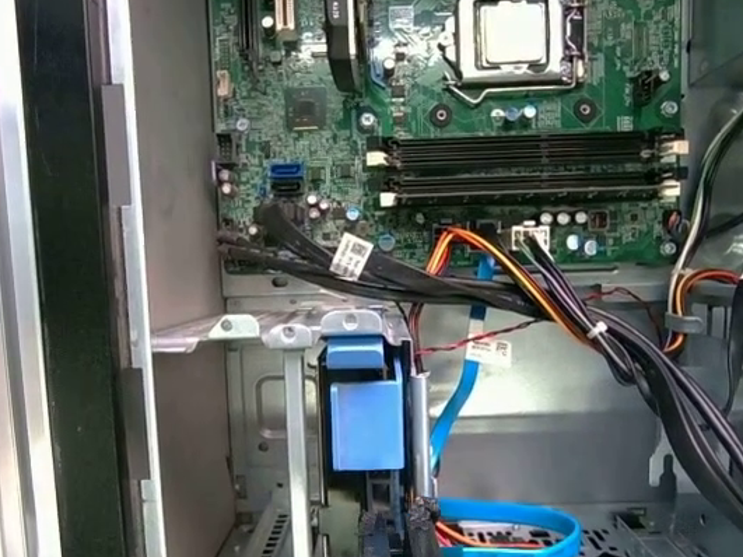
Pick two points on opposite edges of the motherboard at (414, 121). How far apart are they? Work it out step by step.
True size ≈ 24.3 cm
Edges: (214, 121), (680, 121)
Apparent size = 680 - 214 = 466 px
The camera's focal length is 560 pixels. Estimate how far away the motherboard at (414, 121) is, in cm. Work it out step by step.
Distance from the camera = focal length · true size / apparent size = 560 · 24.3 / 466 = 29.2 cm
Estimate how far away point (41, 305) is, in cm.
14.5
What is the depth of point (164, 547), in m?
0.158
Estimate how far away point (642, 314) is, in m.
0.302
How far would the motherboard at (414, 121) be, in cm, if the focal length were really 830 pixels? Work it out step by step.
Distance from the camera = focal length · true size / apparent size = 830 · 24.3 / 466 = 43.3 cm
